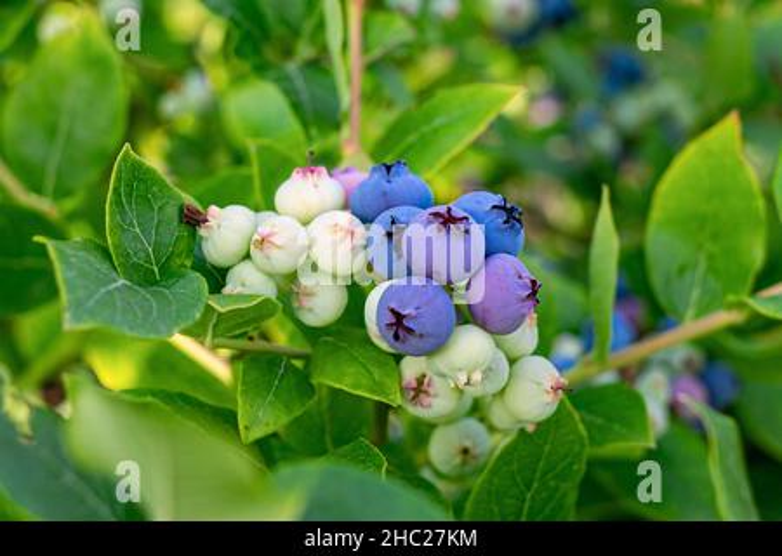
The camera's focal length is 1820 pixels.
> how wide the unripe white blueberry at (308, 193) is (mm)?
12 mm
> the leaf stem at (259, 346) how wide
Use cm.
0.2 cm
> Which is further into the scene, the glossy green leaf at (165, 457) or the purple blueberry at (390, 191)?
The purple blueberry
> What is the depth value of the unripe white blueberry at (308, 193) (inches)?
13.0 in
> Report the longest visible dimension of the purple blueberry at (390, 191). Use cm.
1.4 cm
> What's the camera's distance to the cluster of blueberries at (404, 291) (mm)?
309 mm
